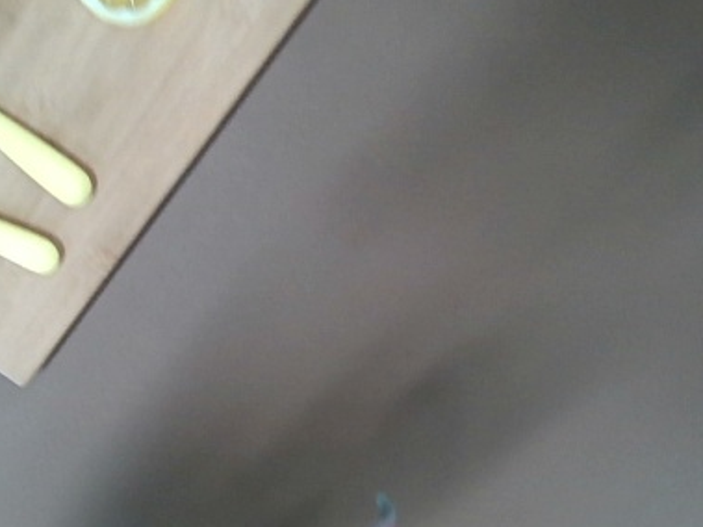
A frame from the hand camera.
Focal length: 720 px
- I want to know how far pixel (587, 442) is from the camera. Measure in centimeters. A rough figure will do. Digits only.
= 45
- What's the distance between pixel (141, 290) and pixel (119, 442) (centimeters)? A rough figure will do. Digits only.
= 11
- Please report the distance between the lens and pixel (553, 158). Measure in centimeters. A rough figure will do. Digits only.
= 39
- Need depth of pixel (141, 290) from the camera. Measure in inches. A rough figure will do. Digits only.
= 16
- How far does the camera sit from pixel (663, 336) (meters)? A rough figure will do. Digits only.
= 0.43
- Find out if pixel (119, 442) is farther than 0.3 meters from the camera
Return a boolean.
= true
